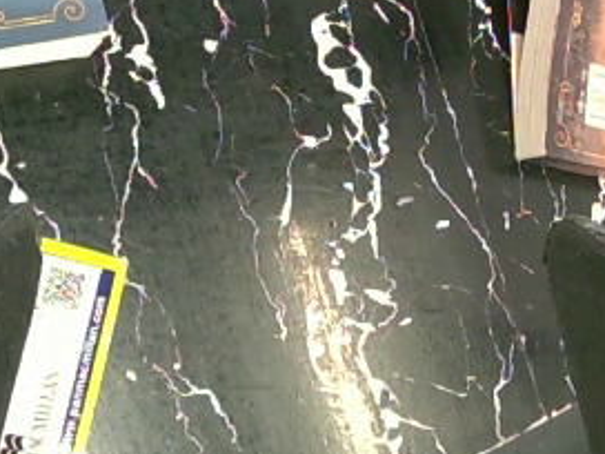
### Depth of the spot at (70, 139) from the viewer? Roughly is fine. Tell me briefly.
Close to 316 mm.

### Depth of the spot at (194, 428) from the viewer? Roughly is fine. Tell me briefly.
Close to 323 mm.

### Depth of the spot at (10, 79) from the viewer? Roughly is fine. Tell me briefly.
Close to 308 mm.

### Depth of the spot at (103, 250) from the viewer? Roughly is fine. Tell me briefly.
Close to 316 mm.

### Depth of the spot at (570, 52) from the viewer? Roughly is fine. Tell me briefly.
Close to 410 mm.

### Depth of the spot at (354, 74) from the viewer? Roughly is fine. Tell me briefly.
Close to 383 mm.

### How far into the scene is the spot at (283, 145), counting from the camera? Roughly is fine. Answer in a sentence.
I'd estimate 359 mm.

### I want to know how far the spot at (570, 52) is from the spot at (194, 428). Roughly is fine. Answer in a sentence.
That's roughly 245 mm.

